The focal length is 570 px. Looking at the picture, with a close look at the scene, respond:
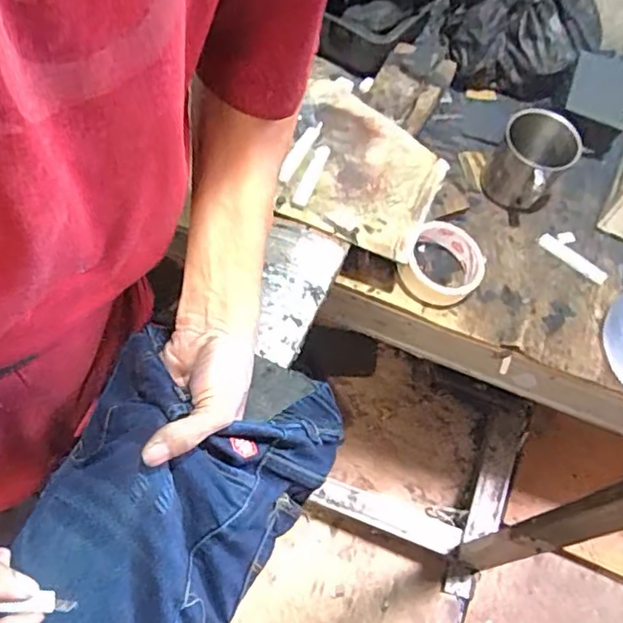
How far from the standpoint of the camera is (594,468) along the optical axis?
4.441 ft

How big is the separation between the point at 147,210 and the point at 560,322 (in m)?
0.508

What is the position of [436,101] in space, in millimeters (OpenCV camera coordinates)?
(148, -250, 818)

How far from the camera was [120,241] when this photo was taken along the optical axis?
1.219ft

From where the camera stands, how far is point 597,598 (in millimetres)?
1365

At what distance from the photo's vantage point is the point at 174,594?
0.368 m

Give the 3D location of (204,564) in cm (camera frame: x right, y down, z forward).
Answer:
(-8.2, 19.2, 39.8)

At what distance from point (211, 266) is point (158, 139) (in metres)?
0.123

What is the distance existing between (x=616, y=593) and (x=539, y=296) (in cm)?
107.3

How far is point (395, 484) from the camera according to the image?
1.437 meters

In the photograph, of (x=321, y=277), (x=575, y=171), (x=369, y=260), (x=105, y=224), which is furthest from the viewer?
(x=575, y=171)

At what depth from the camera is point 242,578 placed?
41.7 centimetres

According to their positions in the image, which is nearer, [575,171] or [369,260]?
[369,260]

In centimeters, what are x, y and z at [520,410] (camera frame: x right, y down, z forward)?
(51.7, 26.9, 151.0)

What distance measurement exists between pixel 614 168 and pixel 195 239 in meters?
0.605

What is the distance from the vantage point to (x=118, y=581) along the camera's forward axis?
1.183 feet

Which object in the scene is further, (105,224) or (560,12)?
(560,12)

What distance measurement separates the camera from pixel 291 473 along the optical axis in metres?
0.437

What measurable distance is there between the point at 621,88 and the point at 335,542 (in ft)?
3.340

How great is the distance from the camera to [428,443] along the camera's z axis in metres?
1.502

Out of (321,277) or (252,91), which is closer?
(252,91)

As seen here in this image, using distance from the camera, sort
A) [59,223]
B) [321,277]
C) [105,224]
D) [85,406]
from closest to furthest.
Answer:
[59,223] → [105,224] → [85,406] → [321,277]

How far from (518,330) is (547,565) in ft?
3.195
